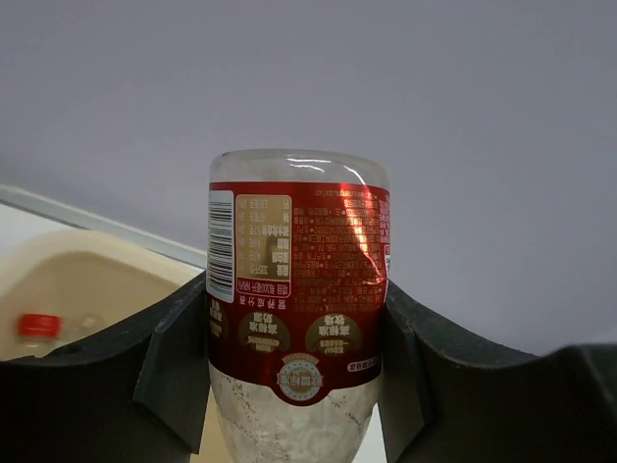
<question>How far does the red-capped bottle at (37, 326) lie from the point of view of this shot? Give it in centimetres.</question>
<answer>31.4 centimeters</answer>
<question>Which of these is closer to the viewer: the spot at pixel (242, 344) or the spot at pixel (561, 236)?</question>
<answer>the spot at pixel (242, 344)</answer>
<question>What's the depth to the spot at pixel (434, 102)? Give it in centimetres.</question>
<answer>46.5 centimeters</answer>
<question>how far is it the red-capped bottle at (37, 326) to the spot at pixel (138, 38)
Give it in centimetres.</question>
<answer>30.9 centimeters</answer>
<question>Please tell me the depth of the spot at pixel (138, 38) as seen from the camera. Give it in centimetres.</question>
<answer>41.7 centimeters</answer>
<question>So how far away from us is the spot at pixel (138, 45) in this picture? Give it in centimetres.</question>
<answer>42.2 centimeters</answer>
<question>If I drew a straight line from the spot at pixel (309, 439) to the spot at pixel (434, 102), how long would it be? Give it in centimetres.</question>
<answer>44.9 centimeters</answer>
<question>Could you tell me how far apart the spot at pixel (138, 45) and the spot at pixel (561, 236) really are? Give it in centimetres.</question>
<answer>66.7 centimeters</answer>
